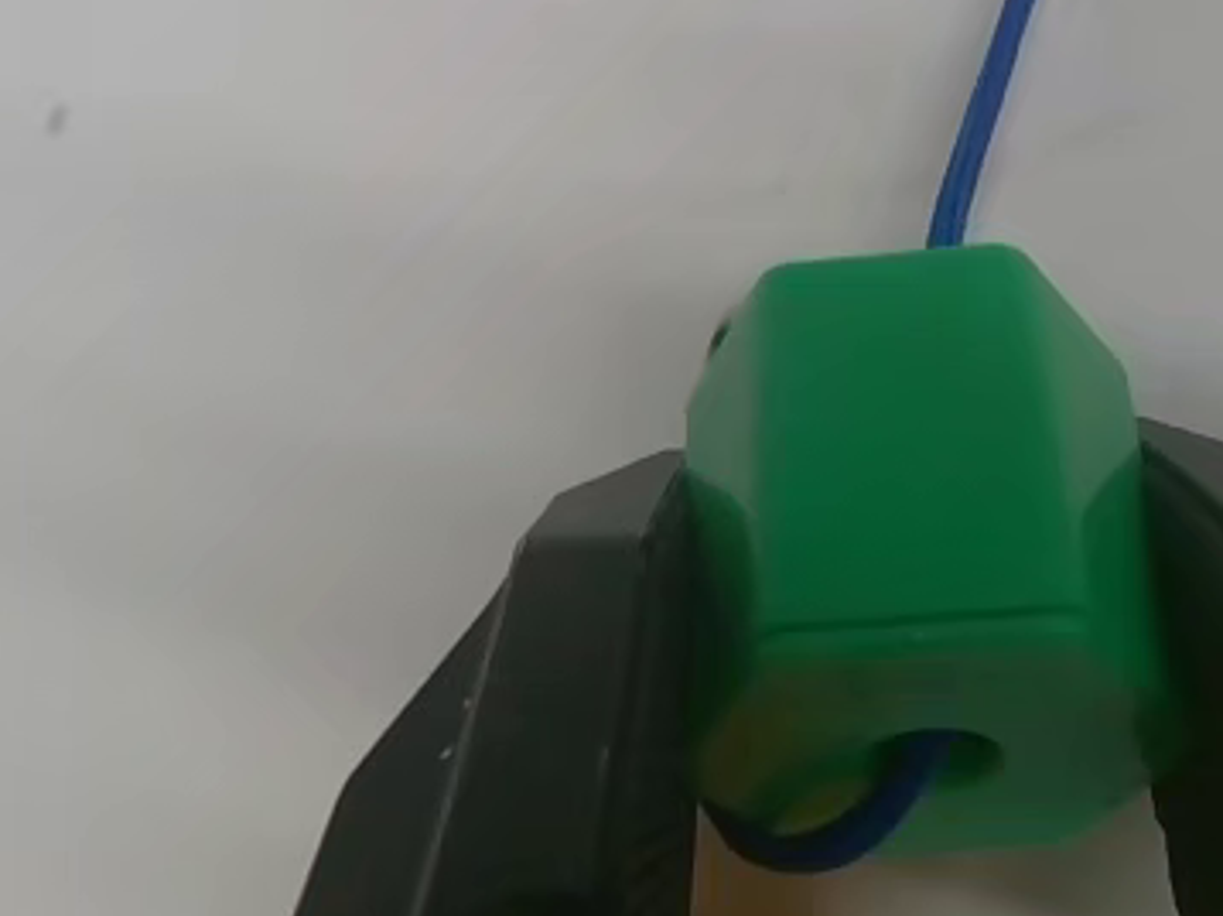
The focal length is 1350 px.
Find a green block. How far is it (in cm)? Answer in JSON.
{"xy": [930, 548], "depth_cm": 7.6}
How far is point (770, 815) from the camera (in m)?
0.087
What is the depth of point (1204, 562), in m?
0.075
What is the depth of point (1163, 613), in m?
0.080
